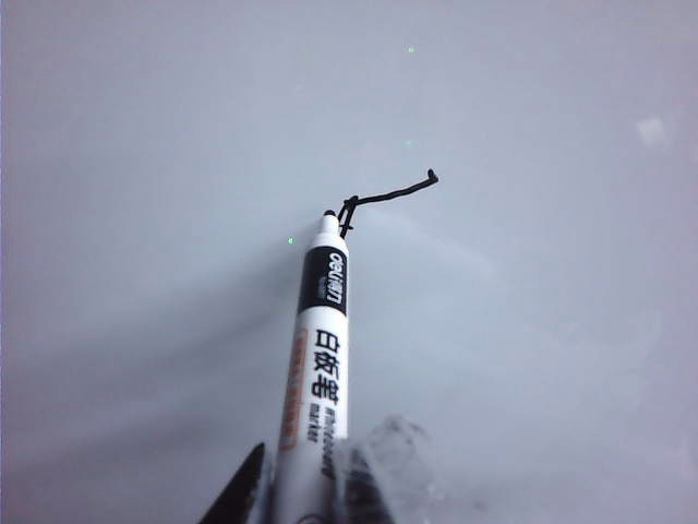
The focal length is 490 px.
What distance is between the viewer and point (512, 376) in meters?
0.183

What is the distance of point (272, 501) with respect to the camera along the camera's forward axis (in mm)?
84

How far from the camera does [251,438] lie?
9.18 inches

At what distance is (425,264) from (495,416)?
63 mm

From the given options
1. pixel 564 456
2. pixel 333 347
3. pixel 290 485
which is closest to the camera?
pixel 290 485

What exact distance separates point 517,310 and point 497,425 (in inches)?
1.81

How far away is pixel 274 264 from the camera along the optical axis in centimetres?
21.1

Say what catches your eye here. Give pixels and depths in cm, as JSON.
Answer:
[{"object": "pen", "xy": [319, 349], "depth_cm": 11.2}]

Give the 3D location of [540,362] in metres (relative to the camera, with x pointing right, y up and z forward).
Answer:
(0.067, -0.037, 0.179)

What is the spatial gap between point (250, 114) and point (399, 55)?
0.218ft

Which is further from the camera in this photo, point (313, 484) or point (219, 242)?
point (219, 242)

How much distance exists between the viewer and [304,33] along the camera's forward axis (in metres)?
0.186

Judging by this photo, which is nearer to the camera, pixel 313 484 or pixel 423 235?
pixel 313 484

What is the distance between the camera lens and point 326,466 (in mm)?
89

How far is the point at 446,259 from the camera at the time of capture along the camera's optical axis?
0.184 meters

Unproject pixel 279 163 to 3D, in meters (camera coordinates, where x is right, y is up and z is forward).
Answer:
(-0.031, 0.040, 0.203)

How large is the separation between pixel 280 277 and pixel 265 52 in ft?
0.295

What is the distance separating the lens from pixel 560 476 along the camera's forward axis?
184mm
